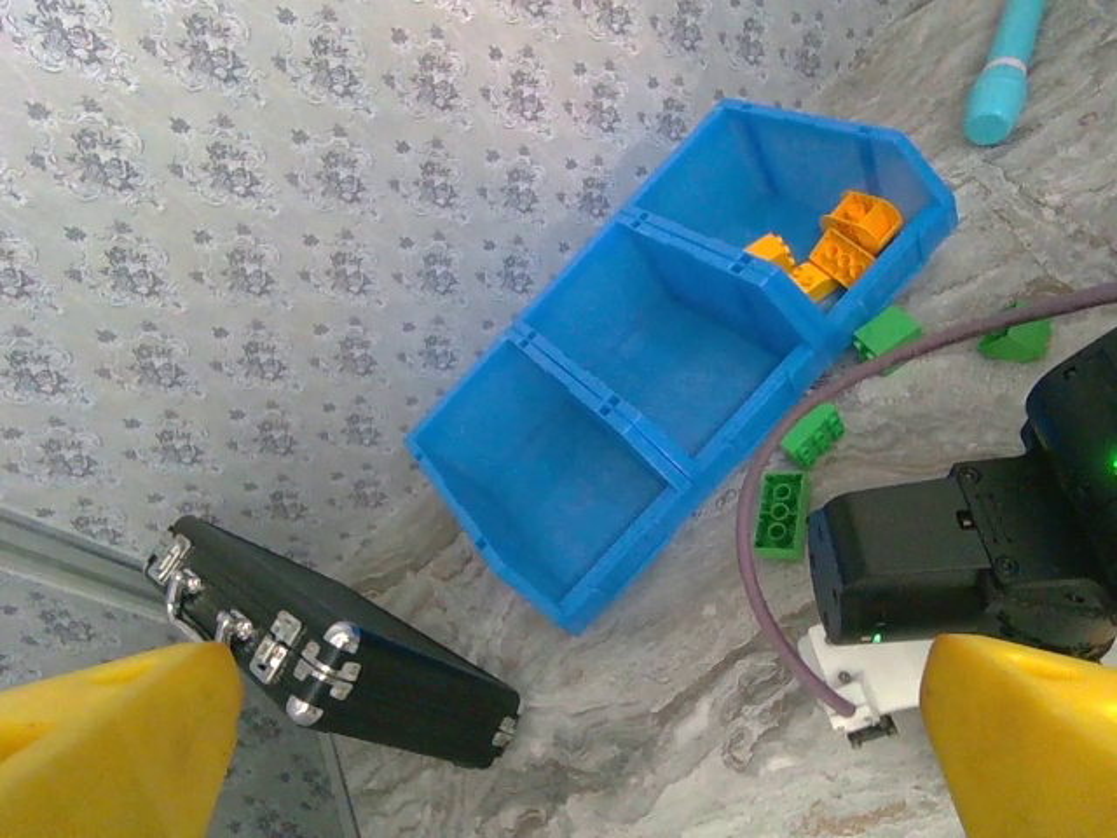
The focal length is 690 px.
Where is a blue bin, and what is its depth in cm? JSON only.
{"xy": [672, 344], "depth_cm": 68.2}
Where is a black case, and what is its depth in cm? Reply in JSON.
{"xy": [346, 667], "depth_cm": 41.9}
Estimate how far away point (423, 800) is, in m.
0.576
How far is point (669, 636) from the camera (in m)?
0.534
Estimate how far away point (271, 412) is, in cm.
67.3
